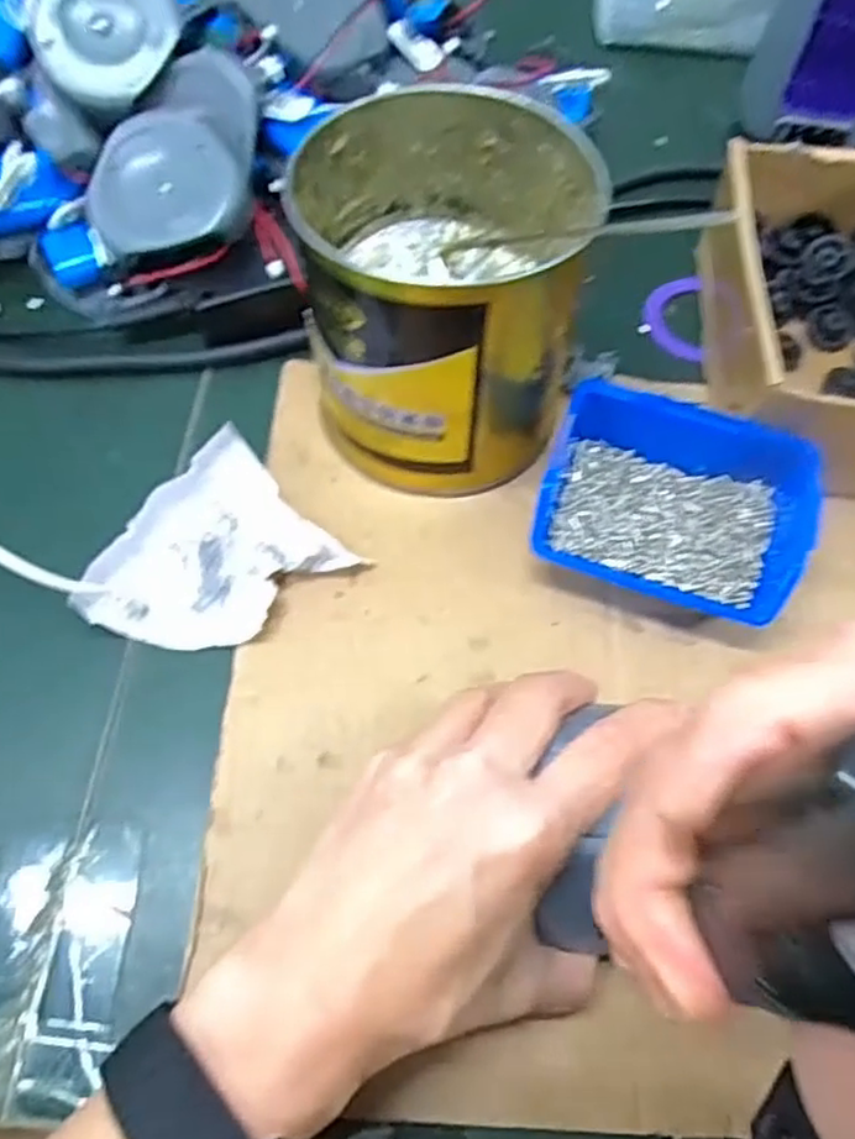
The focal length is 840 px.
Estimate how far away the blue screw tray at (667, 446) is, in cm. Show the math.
Opposite edges: (548, 464), (816, 545)
Real span: about 12.3 cm
Apparent span = sqrt((816 - 548)^2 + (545 - 464)^2) = 280 px
Distance = focal length * real span / apparent span = 840 * 12.3 / 280 = 36.9 cm
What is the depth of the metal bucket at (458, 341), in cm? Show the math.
Opposite edges: (445, 84), (445, 497)
Real span: about 18.2 cm
Apparent span = 497 - 84 = 413 px
Distance = focal length * real span / apparent span = 840 * 18.2 / 413 = 37.0 cm
